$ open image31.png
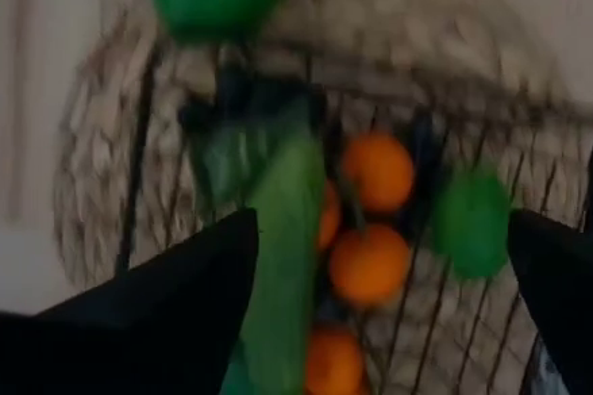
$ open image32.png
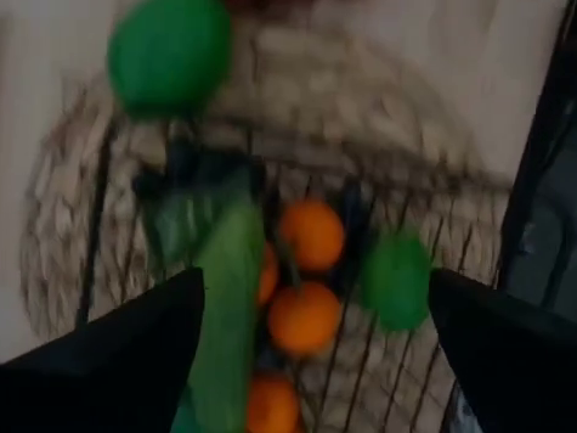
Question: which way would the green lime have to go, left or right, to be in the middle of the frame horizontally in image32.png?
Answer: left

